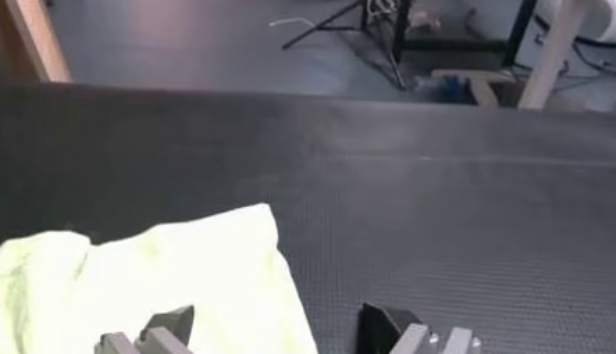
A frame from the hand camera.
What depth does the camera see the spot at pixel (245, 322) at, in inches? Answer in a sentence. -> The camera is separated from the spot at pixel (245, 322) by 8.5 in.
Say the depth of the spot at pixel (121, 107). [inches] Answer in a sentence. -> The picture puts the spot at pixel (121, 107) at a depth of 13.9 in.
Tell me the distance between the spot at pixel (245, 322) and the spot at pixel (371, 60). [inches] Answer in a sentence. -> In the real scene, the spot at pixel (245, 322) and the spot at pixel (371, 60) are separated by 80.0 in, point to point.
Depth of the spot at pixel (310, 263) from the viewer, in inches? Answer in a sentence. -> Along the camera's viewing axis, the spot at pixel (310, 263) is 9.8 in out.
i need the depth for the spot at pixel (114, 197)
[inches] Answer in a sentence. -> The spot at pixel (114, 197) has a depth from the camera of 11.0 in.
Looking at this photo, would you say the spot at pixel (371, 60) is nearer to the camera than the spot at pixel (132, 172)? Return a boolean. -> false
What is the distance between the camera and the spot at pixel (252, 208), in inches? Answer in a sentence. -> The camera's distance to the spot at pixel (252, 208) comes out to 10.6 in.
